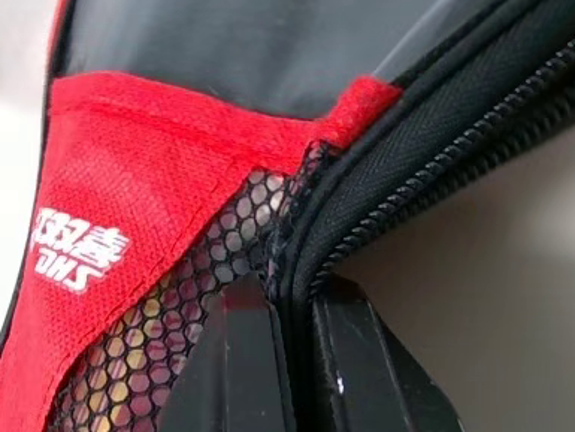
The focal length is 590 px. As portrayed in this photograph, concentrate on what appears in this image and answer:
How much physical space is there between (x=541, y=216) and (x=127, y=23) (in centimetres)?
10.0

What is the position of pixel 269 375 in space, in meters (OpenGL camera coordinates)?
(-0.002, -0.019, -0.068)

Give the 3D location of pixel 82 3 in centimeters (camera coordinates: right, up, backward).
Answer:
(-5.6, 5.9, -15.8)

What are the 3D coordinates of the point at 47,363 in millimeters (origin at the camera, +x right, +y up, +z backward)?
(-46, -28, -107)

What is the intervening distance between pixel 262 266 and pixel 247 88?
4.4 centimetres

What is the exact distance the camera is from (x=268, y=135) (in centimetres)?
10.1

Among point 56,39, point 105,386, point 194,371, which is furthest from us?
point 56,39

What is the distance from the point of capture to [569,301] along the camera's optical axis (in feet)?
0.300

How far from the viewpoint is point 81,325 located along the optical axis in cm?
10.4

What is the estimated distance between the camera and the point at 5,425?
0.392 ft

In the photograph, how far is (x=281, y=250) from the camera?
8.9 cm

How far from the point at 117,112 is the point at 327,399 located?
3.07 inches

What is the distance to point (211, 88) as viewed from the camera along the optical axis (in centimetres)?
12.3

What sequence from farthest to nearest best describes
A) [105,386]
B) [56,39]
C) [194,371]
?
[56,39]
[105,386]
[194,371]

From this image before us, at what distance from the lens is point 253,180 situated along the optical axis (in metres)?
0.100

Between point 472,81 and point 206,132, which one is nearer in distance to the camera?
point 472,81

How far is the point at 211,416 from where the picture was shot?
64 mm

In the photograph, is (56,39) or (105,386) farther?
(56,39)

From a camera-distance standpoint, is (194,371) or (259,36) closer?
(194,371)

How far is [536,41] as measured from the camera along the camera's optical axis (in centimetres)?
7.7

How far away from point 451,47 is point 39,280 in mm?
89

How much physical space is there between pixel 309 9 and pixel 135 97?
1.54 inches

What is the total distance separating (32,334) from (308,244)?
6.6cm
